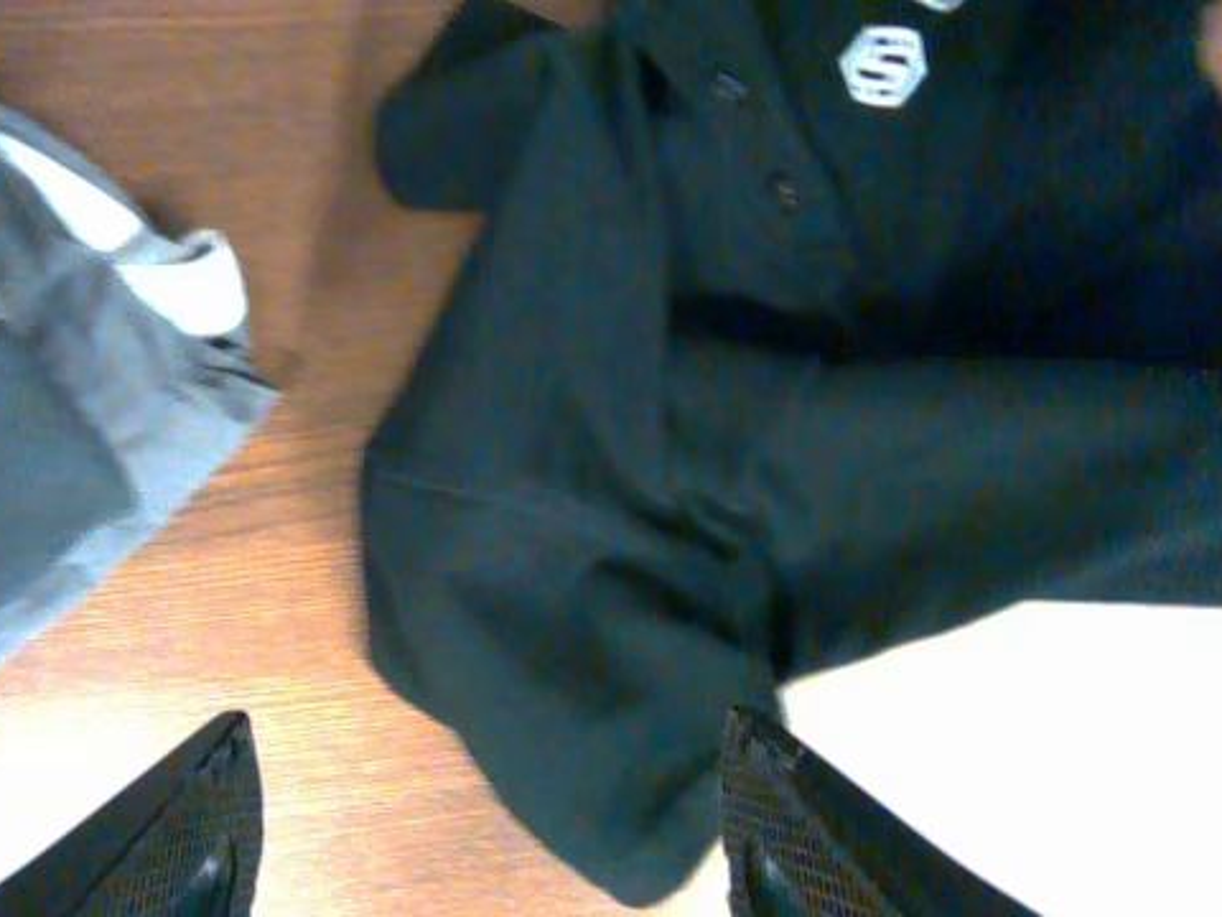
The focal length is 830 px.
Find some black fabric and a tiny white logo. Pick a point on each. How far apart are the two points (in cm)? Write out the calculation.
Black fabric: pixel (854, 385), depth ≈ 26.8 cm
Tiny white logo: pixel (882, 62), depth ≈ 28.2 cm
Gap in the image plane ≈ 11.4 cm
Depth gap = 28.2 - 26.8 = 1.4 cm
Distance = √(gap in the image plane² + depth gap²) = √(11.4² + 1.4²) = 11.5 cm
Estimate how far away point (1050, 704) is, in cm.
30.7
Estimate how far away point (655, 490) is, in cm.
27.5
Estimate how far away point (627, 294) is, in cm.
27.0
